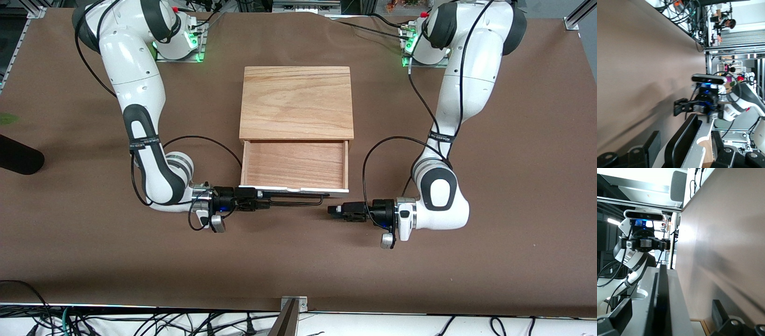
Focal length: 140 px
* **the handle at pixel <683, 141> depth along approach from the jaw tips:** 74 mm
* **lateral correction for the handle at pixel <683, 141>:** left 10 mm
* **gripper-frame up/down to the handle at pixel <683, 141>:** down 45 mm
